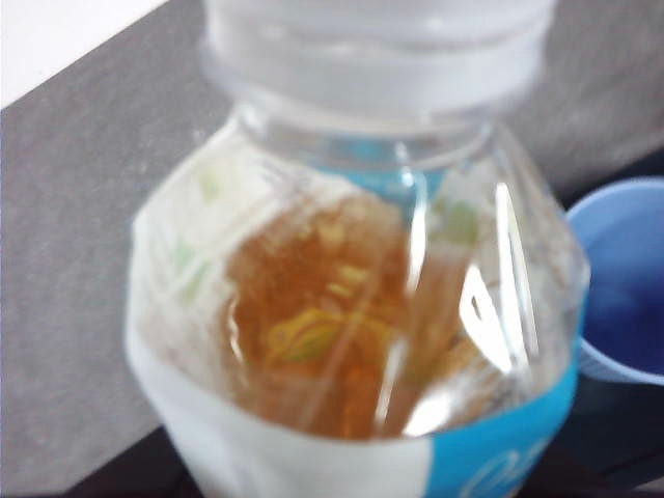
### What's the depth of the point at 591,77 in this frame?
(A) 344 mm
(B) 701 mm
(A)

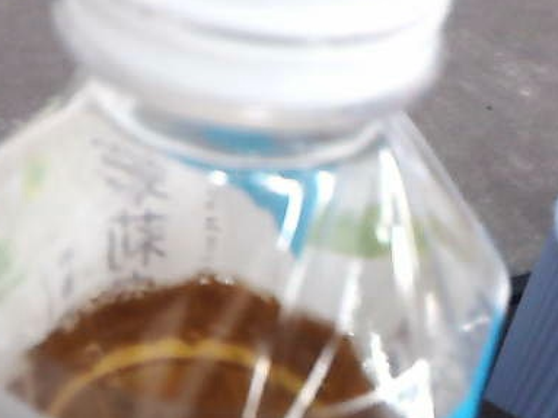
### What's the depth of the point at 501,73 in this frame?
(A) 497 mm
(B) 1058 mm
(A)

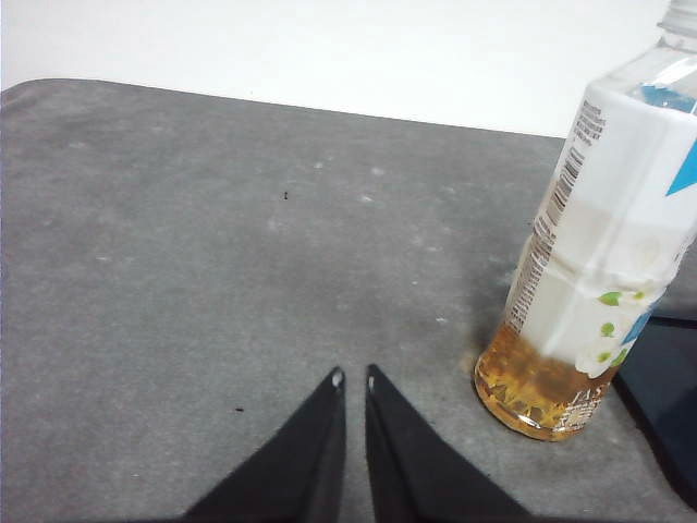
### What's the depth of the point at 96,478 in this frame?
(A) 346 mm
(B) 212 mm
(B)

